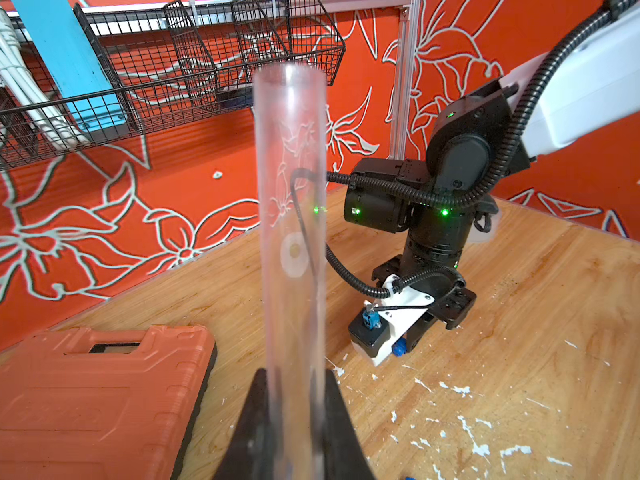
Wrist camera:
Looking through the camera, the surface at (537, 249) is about 0.514 m away.
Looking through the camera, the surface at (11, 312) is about 0.417 m away.
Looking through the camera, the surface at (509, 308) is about 0.418 m away.
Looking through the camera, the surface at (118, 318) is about 0.447 m away.
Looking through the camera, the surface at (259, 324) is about 0.420 m away.
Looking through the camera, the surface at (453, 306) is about 0.292 m away.
